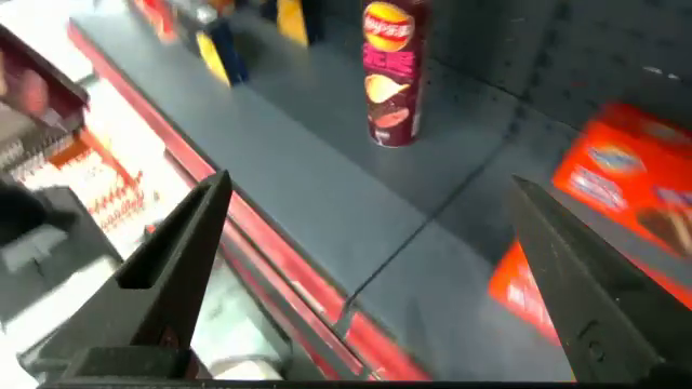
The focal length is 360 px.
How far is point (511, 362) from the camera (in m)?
0.308
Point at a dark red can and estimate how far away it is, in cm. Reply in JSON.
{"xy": [395, 17], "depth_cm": 31.9}
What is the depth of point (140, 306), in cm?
7.1
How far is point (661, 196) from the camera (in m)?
0.334
